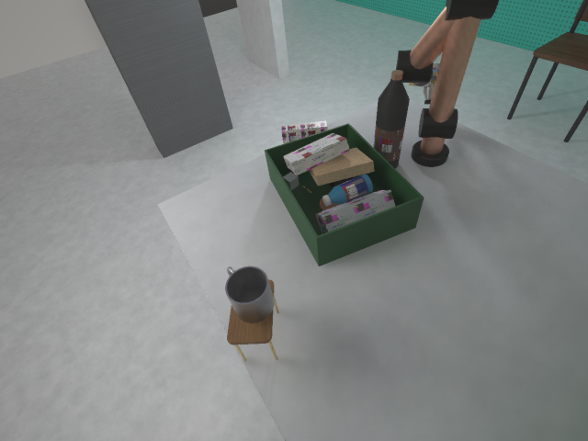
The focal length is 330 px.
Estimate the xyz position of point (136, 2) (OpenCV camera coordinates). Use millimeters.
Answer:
(-868, -1202, 1792)

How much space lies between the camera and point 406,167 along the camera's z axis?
1.089 metres

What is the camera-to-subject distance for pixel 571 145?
6.783 feet

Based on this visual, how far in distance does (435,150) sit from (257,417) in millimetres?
1151

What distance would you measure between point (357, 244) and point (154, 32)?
1.869 metres

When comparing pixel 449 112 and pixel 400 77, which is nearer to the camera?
pixel 400 77

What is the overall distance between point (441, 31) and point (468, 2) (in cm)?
9.4

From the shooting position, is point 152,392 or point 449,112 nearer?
point 449,112

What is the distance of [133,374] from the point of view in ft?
4.528

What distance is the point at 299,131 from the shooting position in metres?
1.158

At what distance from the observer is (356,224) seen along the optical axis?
797mm

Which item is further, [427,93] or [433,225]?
[427,93]

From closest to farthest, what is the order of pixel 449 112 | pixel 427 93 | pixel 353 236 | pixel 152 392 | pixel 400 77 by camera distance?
1. pixel 353 236
2. pixel 400 77
3. pixel 449 112
4. pixel 427 93
5. pixel 152 392

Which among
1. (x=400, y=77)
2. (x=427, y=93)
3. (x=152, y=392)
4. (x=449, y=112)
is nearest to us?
(x=400, y=77)

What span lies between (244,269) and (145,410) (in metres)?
1.040

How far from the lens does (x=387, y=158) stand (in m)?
1.047

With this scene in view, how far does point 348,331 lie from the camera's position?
73.8 centimetres

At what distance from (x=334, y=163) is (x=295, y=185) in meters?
0.170

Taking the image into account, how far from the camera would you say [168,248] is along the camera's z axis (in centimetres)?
182.9

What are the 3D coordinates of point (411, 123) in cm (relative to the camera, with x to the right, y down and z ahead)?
(45.3, -37.5, 125.7)

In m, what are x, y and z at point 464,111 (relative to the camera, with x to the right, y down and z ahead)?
(1.278, -0.817, 2.440)

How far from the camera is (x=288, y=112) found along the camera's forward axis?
2.684 metres

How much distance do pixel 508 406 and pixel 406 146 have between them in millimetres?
827
